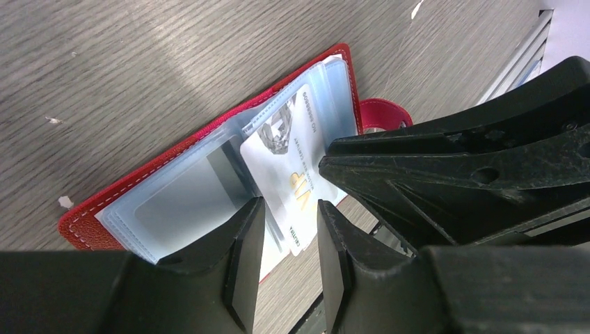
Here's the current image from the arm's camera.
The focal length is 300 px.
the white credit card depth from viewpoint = 0.153 meters
